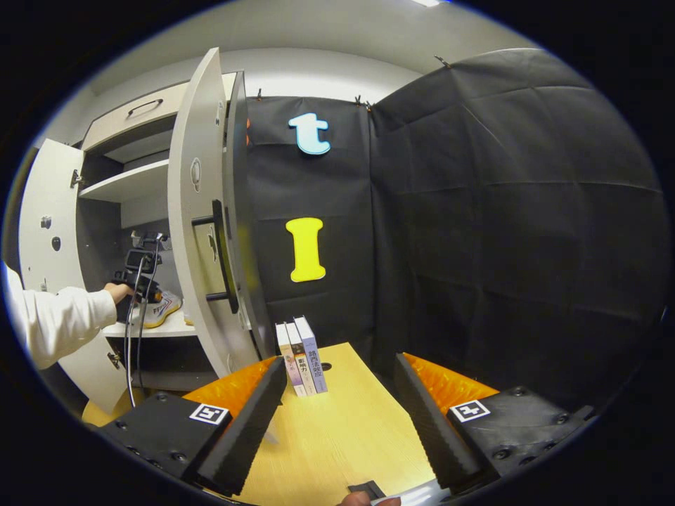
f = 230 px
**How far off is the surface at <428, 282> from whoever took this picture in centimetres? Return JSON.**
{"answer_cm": 83.7}

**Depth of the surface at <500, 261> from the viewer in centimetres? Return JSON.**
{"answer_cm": 54.7}

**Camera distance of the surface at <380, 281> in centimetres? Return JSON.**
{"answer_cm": 110.4}

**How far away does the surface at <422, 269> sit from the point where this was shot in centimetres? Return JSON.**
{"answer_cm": 86.4}

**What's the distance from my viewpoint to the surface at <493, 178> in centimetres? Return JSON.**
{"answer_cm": 52.5}

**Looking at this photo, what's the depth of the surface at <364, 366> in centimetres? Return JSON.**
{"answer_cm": 72.9}

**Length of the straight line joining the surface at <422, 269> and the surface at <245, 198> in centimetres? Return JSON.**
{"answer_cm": 71.5}

